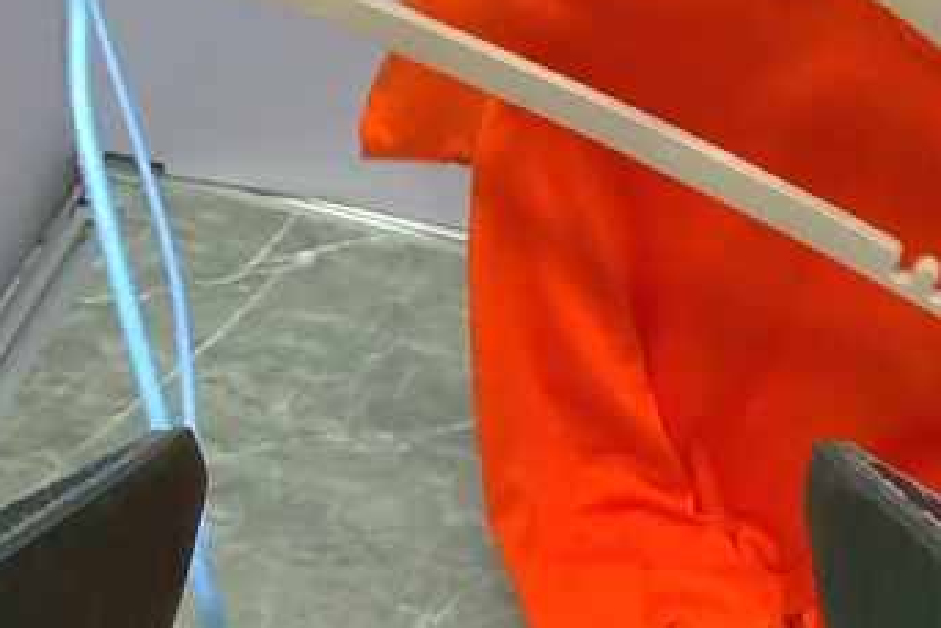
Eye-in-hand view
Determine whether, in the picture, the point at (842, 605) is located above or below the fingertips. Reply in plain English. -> In the picture, the point at (842, 605) is below the fingertips.
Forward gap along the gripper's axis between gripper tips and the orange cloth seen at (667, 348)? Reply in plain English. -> The fingertips would come level with the orange cloth seen at (667, 348) after a forward move of 262 millimetres.
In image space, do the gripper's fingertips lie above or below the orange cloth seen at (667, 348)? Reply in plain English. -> In the frame, the gripper's fingertips are below the orange cloth seen at (667, 348).
